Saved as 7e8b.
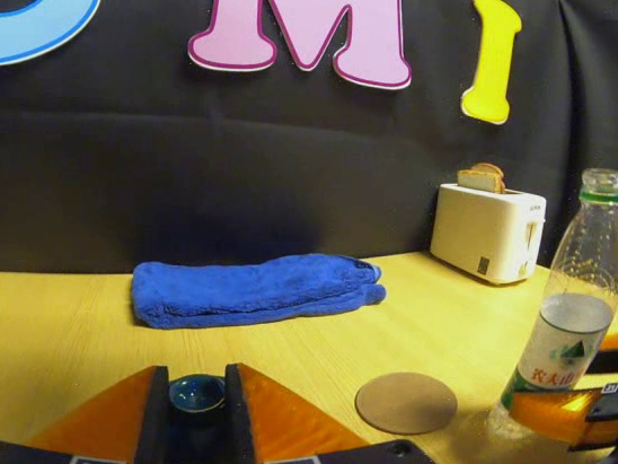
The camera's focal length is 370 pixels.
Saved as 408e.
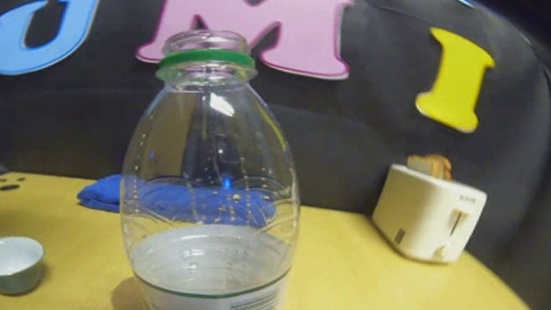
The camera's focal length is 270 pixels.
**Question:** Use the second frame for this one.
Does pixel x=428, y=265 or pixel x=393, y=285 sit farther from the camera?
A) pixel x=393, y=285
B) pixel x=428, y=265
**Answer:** B

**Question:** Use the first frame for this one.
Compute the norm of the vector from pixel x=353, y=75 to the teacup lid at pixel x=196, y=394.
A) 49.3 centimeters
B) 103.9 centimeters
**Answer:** A

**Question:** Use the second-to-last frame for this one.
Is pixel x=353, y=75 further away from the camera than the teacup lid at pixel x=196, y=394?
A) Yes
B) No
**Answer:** A

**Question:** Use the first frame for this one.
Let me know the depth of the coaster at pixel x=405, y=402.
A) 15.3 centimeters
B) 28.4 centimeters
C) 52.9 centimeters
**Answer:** B

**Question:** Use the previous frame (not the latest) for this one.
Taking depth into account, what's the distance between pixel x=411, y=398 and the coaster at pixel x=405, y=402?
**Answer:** 1.0 centimeters

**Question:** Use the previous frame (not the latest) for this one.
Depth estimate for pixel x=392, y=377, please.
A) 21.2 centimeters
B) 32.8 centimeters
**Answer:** B

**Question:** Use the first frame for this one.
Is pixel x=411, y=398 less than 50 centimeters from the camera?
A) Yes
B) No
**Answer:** A

